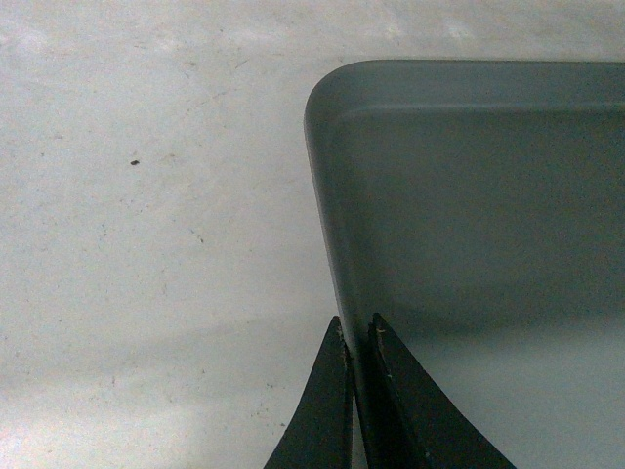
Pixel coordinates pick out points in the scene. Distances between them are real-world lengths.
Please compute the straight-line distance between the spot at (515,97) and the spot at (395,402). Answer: It's about 0.145m.
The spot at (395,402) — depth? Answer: Roughly 0.074m from the viewpoint.
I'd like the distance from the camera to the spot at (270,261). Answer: Approximately 0.118m.
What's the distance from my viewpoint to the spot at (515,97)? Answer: Roughly 0.164m from the viewpoint.
